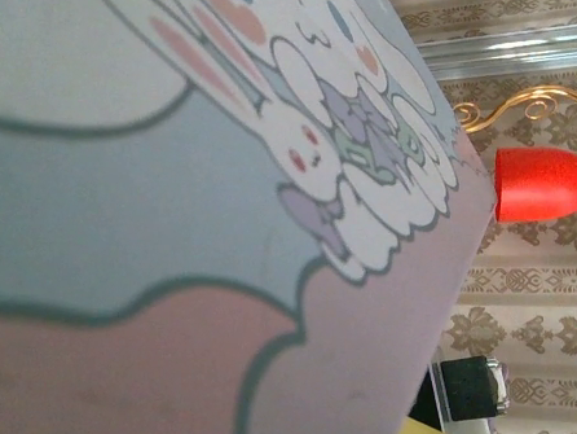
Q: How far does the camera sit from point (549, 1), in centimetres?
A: 65.3 centimeters.
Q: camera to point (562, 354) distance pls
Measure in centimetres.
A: 61.0 centimeters.
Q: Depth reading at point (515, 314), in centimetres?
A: 64.1 centimeters.
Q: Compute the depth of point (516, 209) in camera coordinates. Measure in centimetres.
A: 52.2 centimeters.
